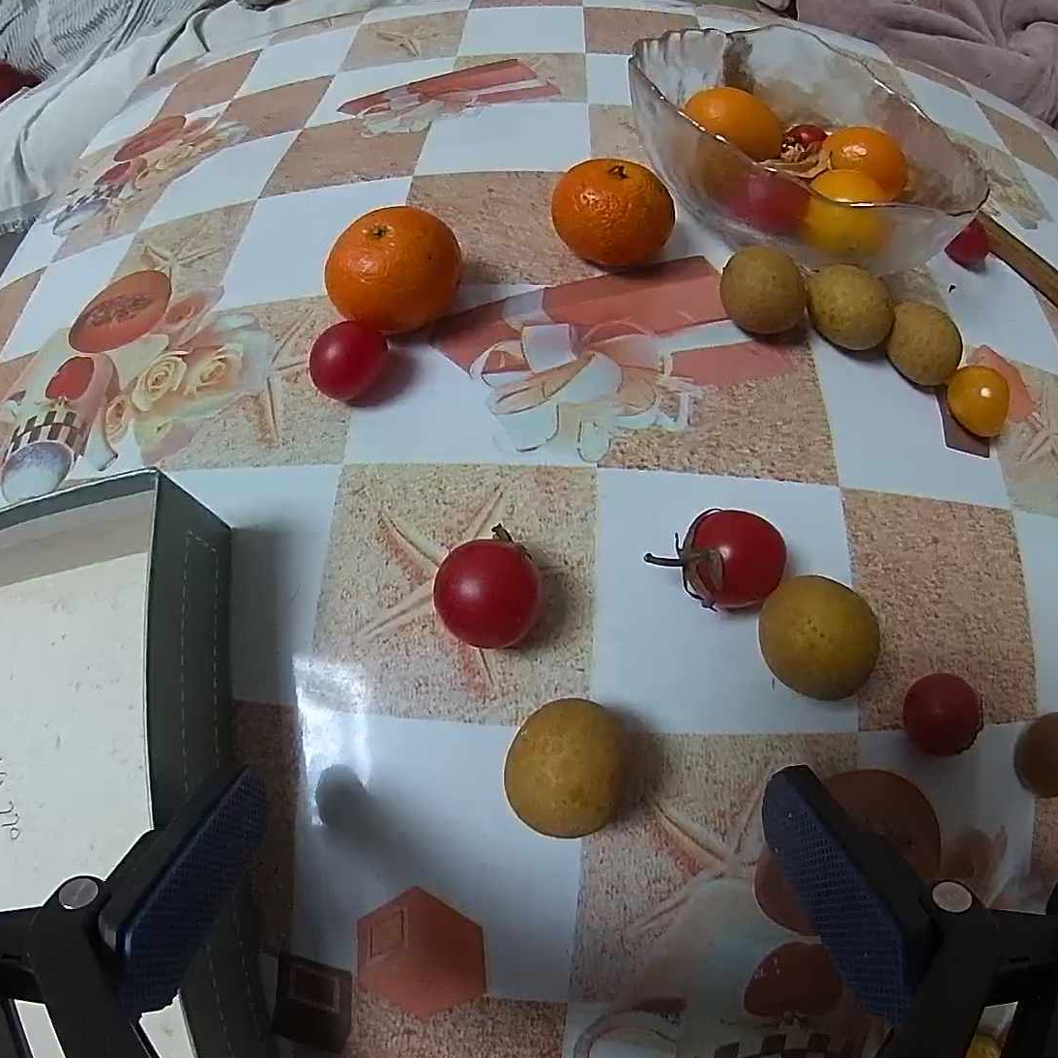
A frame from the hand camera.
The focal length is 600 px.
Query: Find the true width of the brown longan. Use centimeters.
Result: 2.4 centimetres.
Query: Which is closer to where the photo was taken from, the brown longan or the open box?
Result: The brown longan.
